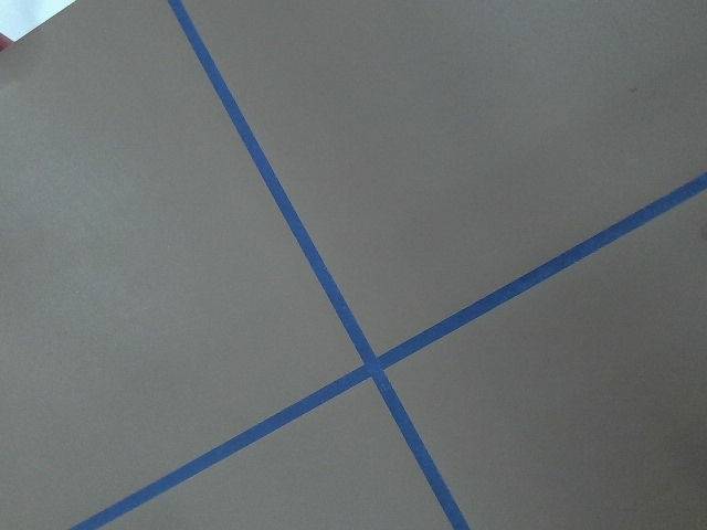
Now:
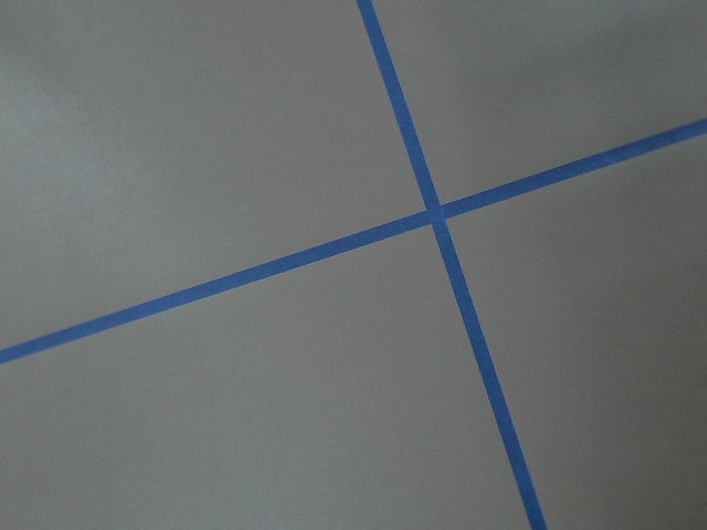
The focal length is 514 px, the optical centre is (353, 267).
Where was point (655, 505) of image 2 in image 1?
out of view
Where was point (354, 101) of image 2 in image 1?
[280, 276]
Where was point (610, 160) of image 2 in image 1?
[523, 287]
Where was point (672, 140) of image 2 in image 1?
[577, 258]
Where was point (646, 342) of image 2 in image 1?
[600, 457]
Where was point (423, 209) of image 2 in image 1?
[361, 363]
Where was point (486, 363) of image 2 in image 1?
[450, 504]
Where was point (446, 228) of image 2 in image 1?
[386, 378]
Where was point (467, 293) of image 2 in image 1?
[418, 437]
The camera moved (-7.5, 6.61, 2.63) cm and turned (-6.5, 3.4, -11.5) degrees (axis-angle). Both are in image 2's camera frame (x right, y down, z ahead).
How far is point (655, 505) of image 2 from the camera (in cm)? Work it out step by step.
Match in image 1: out of view, so can't triangulate
Estimated depth ≈ 33.9 cm
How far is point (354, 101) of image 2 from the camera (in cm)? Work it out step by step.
Match in image 1: (280, 276)
Lens distortion: small
With the camera's turn undone = (280, 276) rotated by (6.5, -3.4, 11.5) degrees = (254, 200)
Parallax in x = 254 − 354 = -100 px
Pixels from centre = 254 − 353 = -99 px
Depth = (focal length × move right − pixels from centre × move ahead) ÷ parallax = (514 × (-7.5) − (-99) × 2.63) ÷ (-100) = (-3855 − (-260.37)) ÷ (-100) = -3594.63 ÷ (-100) = 35.9 cm
